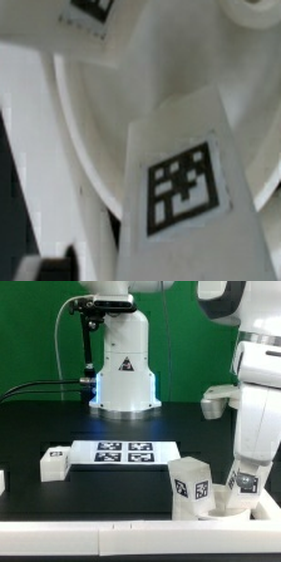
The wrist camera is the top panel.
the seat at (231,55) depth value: 13.3 centimeters
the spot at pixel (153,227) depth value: 8.0 centimeters
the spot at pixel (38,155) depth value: 12.1 centimeters
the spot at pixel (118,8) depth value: 9.6 centimeters
